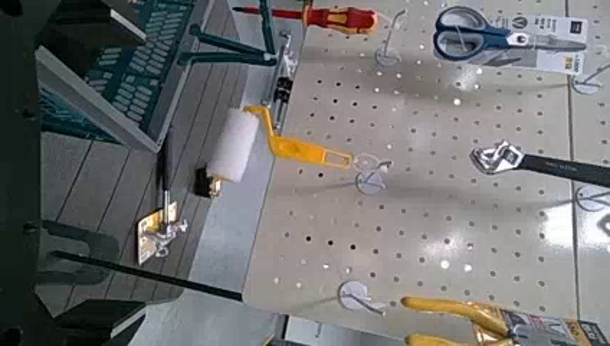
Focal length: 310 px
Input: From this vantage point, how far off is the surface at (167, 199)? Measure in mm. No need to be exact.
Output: 671 mm
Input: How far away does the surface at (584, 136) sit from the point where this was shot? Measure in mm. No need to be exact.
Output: 424 mm
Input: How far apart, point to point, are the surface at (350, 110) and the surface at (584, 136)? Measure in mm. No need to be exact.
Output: 323 mm
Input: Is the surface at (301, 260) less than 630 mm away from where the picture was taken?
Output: Yes
